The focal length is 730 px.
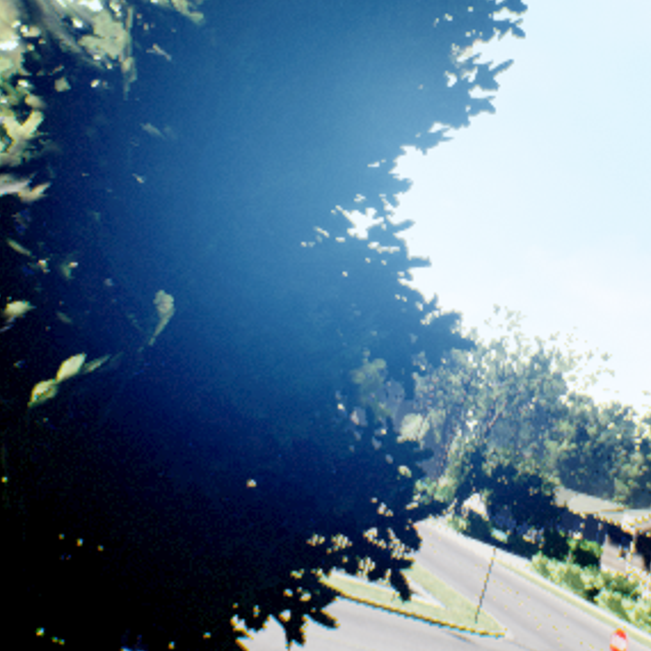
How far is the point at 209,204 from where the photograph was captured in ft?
21.9

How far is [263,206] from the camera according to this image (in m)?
6.02

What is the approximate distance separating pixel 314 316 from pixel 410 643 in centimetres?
1479

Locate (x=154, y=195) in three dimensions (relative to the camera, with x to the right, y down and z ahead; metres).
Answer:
(-1.49, -1.20, 6.83)

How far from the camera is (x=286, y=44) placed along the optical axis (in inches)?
292

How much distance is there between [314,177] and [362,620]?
1467 centimetres

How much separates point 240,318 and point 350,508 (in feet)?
6.14

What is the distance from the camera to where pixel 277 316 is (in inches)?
261

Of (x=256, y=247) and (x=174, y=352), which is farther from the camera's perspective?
(x=256, y=247)

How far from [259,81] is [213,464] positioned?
135 inches

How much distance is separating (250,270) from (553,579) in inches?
1656

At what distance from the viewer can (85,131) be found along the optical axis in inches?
272

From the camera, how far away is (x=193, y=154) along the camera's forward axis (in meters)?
6.25

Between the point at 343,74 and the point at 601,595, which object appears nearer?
the point at 343,74

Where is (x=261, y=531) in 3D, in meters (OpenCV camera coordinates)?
(-0.50, 1.77, 7.36)

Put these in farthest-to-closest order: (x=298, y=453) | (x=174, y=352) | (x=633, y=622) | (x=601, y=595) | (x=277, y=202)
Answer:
(x=601, y=595) > (x=633, y=622) > (x=277, y=202) > (x=298, y=453) > (x=174, y=352)

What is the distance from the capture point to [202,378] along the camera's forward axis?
6280 millimetres

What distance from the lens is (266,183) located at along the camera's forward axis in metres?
6.17

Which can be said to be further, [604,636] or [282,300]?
[604,636]

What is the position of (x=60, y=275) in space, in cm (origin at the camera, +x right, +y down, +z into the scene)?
(-174, -39, 542)

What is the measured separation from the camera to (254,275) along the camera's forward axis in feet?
24.5

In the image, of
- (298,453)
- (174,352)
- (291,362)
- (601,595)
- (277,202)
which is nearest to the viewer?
(291,362)

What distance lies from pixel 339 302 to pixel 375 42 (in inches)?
106
